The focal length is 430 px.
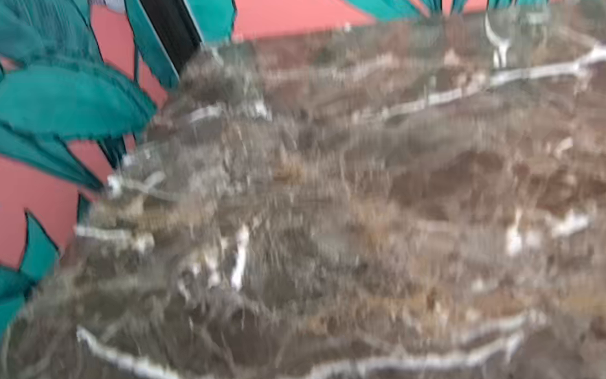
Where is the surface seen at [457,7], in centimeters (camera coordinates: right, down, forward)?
(15.1, -16.6, 40.3)

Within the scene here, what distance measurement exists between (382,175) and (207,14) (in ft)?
0.998

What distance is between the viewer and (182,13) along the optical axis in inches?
18.43

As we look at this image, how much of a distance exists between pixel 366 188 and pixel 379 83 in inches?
4.07

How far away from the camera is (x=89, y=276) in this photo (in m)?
0.280

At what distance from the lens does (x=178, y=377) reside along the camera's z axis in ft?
0.716

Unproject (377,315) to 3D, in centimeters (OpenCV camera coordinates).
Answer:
(3.6, 5.6, 20.7)

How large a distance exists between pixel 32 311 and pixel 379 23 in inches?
13.01

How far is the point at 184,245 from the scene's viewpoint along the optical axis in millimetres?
275

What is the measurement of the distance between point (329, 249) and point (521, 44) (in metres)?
0.216

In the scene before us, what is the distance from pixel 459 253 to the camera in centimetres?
21.5

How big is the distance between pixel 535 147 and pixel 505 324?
11.0 centimetres

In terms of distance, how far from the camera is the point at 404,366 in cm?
18.7

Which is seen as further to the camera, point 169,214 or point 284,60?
point 284,60

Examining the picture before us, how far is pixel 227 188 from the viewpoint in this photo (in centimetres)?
30.0

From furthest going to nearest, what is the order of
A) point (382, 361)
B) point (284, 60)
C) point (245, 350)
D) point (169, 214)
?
point (284, 60) > point (169, 214) > point (245, 350) > point (382, 361)

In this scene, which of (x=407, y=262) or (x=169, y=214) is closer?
(x=407, y=262)

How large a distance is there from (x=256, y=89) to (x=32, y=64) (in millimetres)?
163

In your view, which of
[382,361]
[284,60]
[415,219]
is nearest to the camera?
[382,361]

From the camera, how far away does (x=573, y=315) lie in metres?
0.178

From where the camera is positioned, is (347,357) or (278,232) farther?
(278,232)

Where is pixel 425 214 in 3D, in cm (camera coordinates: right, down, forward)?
(6.9, 1.3, 23.7)

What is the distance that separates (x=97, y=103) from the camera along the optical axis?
0.402 meters
